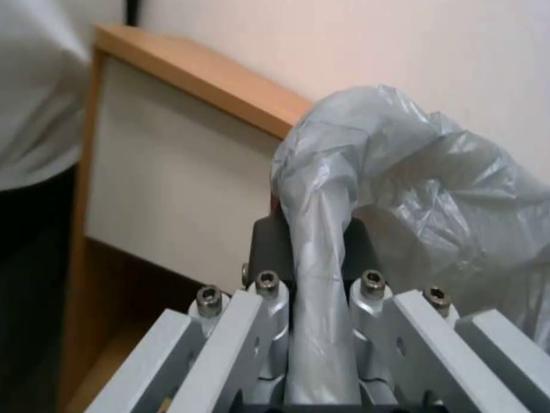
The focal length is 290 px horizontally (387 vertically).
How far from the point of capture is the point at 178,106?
0.271 m

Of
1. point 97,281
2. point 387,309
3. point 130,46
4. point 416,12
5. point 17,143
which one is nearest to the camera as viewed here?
point 387,309

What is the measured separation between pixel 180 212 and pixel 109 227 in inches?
3.10

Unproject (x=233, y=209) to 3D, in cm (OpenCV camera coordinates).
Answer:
(-4.3, 0.2, 30.1)

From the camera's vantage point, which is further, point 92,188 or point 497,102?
point 497,102

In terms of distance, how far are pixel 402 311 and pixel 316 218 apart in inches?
1.60

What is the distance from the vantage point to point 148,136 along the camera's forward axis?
0.281m

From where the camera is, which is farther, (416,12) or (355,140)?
(416,12)

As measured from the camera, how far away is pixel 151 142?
0.926ft

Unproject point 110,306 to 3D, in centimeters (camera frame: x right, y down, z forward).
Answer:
(-25.4, 11.6, 44.9)

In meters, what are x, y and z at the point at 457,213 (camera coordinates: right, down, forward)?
(0.095, 0.003, 0.150)

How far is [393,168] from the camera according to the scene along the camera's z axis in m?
0.140

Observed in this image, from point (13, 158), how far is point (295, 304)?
32.8cm

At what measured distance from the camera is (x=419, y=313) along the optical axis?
0.078 metres

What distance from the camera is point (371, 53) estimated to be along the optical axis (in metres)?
0.575

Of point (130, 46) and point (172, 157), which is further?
point (172, 157)

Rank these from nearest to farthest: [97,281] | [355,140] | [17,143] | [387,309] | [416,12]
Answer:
1. [387,309]
2. [355,140]
3. [17,143]
4. [97,281]
5. [416,12]

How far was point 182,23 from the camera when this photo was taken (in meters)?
0.560

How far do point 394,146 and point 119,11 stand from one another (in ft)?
1.698

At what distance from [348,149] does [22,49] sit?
1.033 ft

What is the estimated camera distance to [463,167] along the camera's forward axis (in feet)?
0.455

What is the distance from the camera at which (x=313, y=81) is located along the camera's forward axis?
1.938ft

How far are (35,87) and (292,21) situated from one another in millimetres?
423
